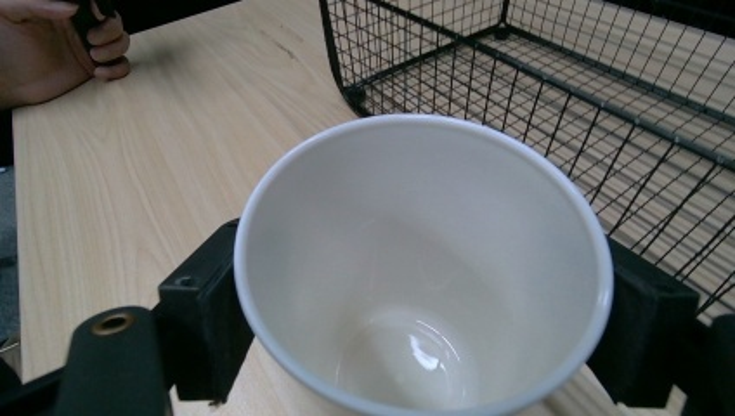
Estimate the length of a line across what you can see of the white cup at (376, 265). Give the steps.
Real size ≈ 6.7 cm
Edge pixels: (234, 265), (611, 265)
Size in the image = 611 − 234 = 377 px
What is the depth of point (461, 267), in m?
0.108
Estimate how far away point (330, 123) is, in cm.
31.5
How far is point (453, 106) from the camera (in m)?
0.313
